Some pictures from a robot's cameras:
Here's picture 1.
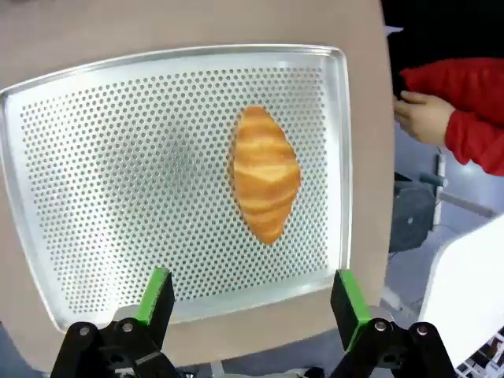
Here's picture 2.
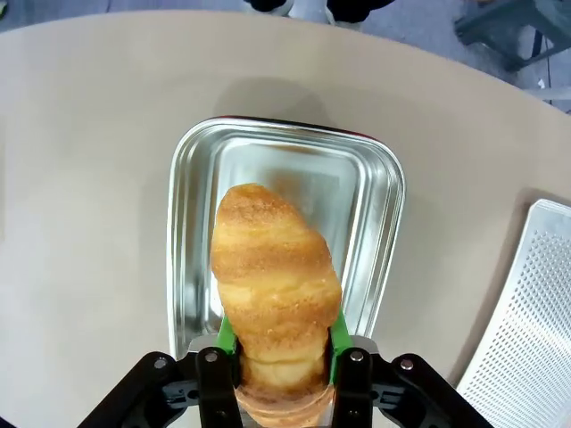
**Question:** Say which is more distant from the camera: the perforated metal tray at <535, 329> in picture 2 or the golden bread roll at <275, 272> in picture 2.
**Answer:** perforated metal tray

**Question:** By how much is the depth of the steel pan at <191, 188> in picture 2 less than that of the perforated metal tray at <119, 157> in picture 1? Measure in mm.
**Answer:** 81

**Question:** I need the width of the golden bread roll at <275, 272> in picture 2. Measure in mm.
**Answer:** 43

